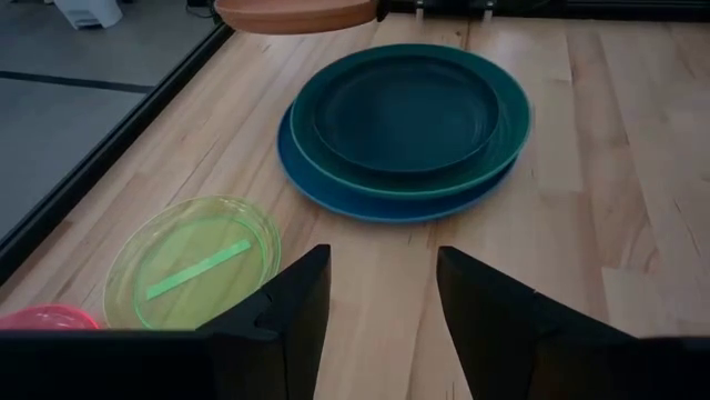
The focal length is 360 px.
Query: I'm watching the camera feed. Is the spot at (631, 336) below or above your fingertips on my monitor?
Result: below
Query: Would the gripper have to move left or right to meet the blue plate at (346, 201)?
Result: left
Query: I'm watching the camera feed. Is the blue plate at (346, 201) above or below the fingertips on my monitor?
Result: above
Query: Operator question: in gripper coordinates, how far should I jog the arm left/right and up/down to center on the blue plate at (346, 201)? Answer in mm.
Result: 21 millimeters left, then 60 millimeters down
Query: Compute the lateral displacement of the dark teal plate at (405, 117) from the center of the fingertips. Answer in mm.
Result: 43 millimeters right
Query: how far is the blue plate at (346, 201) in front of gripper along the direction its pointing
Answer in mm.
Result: 228 millimeters
